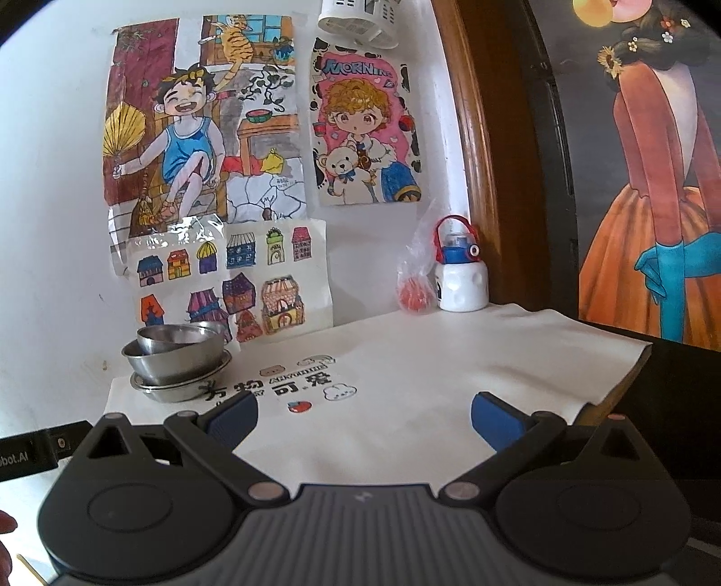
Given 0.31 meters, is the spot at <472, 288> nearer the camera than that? no
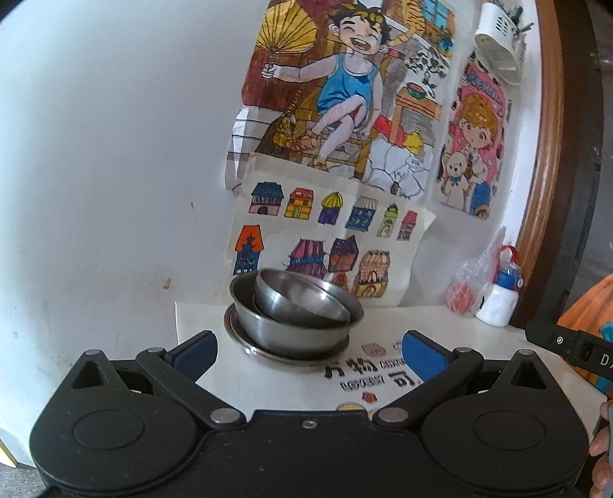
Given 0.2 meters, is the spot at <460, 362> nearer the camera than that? yes
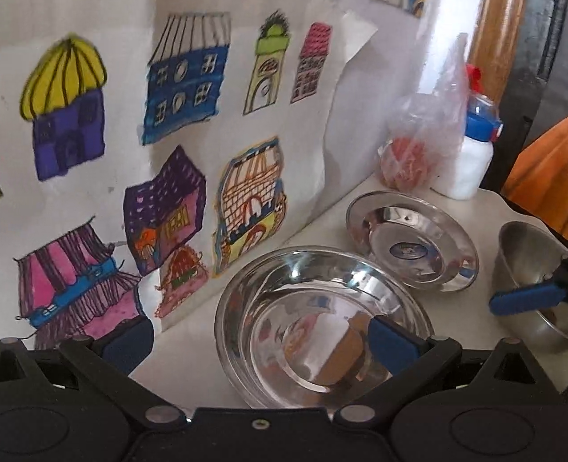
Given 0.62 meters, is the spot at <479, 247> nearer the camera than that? yes
